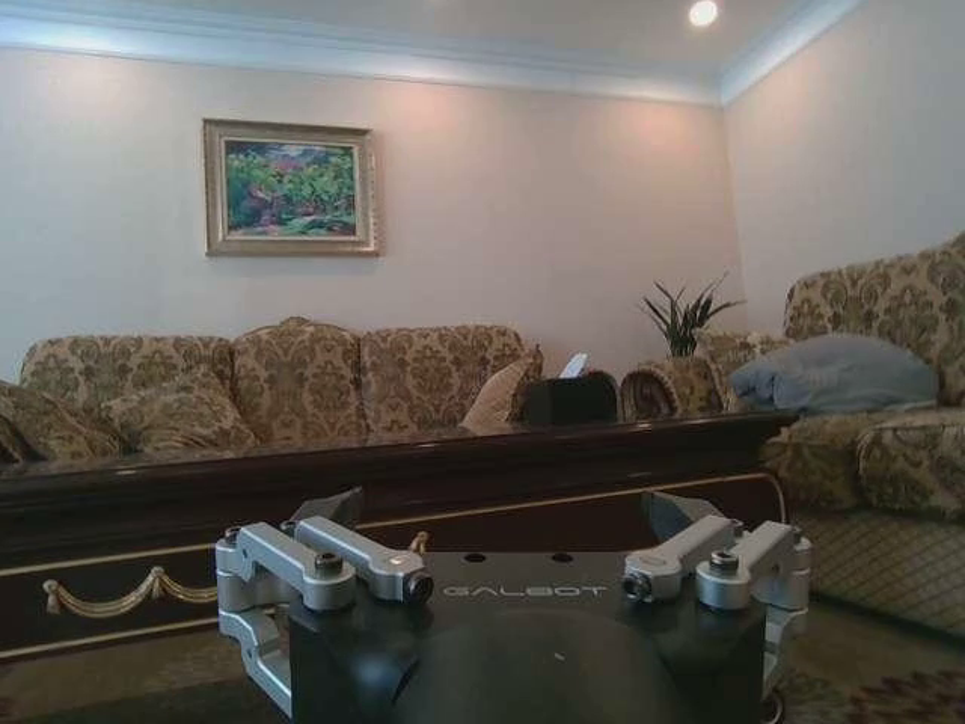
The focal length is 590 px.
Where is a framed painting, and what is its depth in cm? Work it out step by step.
Position in the image: (290, 186)
Edge pixels: (205, 187), (376, 187)
Span in pixels = 376 − 205 = 171 px
True span ≈ 80.0 cm
Distance = focal length × true span ÷ span in pixels = 590 × 80.0 ÷ 171 = 276.0 cm
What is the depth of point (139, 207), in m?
2.677
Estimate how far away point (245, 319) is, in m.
2.764
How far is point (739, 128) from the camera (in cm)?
357.4
